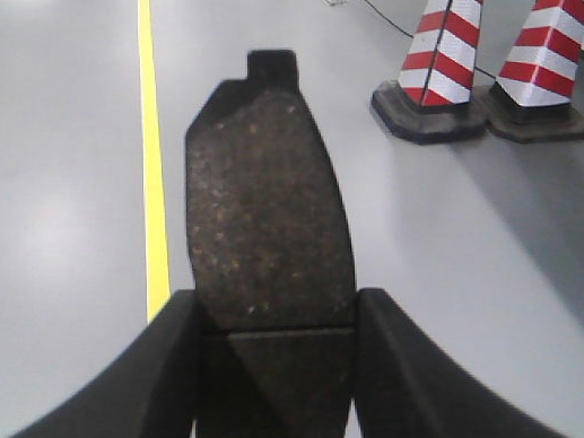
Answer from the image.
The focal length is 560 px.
What's the range from the camera to the spot at [107, 140]? Give it in feet.
Answer: 6.1
What's the range from the camera to the spot at [528, 161]? Give it in feet.
Answer: 6.3
What's the range from the camera to the spot at [170, 164]? Give it in feet.
Answer: 5.9
What's the range from the camera to the spot at [548, 168]? Give it in feet.
Answer: 6.2
What's the range from the camera to the spot at [506, 195]? Give it in feet.
Answer: 5.8
What's the range from the camera to the spot at [121, 108]? Give it in feet.
Answer: 6.6
Has the spot at [212, 66] got more than 4 feet of space between it and the camera?
Answer: yes
